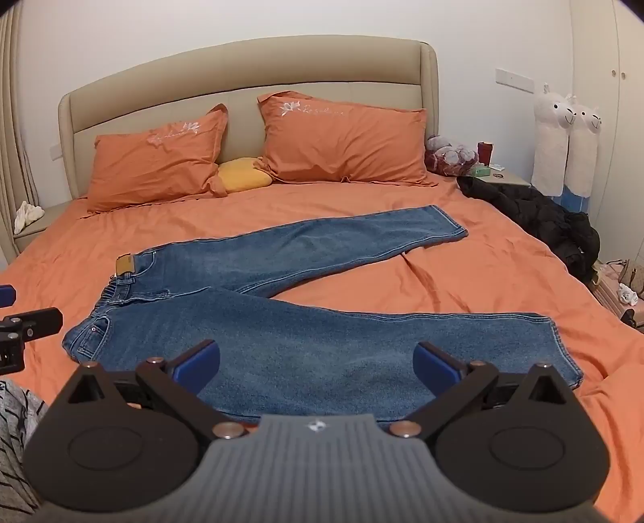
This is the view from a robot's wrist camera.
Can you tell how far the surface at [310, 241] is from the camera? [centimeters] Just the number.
70.9
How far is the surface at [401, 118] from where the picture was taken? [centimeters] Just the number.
107.7
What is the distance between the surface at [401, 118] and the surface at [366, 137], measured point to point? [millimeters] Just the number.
203
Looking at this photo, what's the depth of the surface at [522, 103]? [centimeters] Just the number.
133.3
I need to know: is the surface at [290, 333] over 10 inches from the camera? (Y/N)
Y.
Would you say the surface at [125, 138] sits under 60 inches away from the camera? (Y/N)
Y.
